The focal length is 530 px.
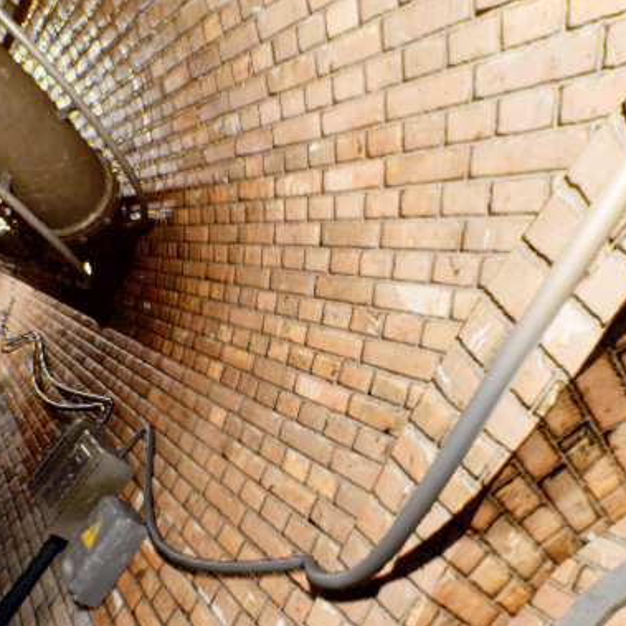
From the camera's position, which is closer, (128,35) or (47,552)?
(47,552)

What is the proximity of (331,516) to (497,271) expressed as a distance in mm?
901

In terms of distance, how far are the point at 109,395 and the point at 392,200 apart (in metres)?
2.46

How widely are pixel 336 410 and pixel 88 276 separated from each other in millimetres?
1665

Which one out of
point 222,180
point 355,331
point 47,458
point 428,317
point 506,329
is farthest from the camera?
point 47,458

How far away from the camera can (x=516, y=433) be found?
113 centimetres

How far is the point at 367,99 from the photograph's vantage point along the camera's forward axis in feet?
5.68

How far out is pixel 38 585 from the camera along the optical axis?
258 cm

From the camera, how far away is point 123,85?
3221 millimetres

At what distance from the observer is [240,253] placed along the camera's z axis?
245 cm

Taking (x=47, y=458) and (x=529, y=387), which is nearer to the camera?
(x=529, y=387)

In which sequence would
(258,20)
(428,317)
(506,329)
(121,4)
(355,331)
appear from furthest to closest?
(121,4)
(258,20)
(355,331)
(428,317)
(506,329)

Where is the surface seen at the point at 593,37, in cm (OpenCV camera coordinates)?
(57, -55, 120)

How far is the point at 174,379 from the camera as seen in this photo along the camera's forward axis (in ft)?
9.14

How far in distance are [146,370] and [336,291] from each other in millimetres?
1676

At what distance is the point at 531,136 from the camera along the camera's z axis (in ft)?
4.36

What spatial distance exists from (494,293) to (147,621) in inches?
70.2

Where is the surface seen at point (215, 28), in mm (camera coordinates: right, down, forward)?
(-412, -1151, 2286)

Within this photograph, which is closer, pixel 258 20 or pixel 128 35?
pixel 258 20

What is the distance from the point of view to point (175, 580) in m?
1.98

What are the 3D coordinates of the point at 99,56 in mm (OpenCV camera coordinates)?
(-1307, -1533, 3301)

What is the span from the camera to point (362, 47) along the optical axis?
1.70 meters

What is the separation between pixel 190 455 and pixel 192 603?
681 mm
